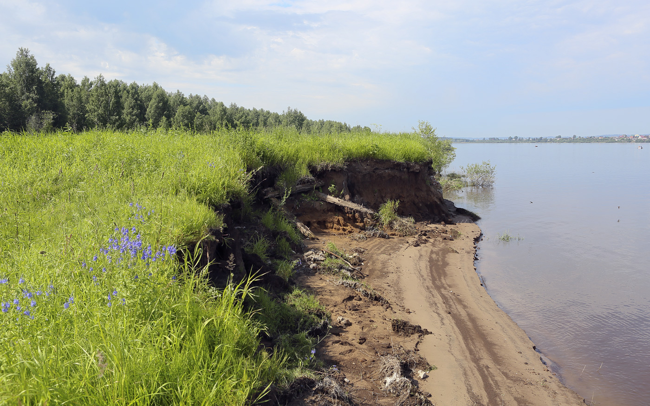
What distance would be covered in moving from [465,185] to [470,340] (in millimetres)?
27677

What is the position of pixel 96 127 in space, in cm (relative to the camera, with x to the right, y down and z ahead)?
(-601, -199, 879)

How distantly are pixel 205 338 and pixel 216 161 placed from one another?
457cm

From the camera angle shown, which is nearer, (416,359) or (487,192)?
(416,359)

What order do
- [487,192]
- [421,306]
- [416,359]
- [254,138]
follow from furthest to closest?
[487,192] > [254,138] > [421,306] > [416,359]

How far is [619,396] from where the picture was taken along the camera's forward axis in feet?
20.1

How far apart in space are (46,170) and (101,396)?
19.6 feet

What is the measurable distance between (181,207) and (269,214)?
4361 mm

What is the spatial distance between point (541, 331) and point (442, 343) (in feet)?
11.0

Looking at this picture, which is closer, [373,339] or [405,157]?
[373,339]

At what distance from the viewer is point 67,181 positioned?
19.0 feet

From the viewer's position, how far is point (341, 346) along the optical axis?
5.43 m

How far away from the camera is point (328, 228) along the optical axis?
461 inches

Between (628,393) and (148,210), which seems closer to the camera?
(148,210)

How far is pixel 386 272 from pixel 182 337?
7368 millimetres

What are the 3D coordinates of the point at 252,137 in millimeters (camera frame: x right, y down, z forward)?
(-2054, -1851, 9430)

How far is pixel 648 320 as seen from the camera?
8836 mm

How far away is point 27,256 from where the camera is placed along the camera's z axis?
129 inches

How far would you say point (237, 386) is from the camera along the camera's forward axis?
271 centimetres

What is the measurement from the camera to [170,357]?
8.29ft

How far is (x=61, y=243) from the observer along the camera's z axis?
11.0 ft

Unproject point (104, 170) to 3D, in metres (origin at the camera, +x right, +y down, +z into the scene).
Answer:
(-4.05, -0.59, 6.13)

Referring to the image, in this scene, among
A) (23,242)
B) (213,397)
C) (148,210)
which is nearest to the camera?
(213,397)
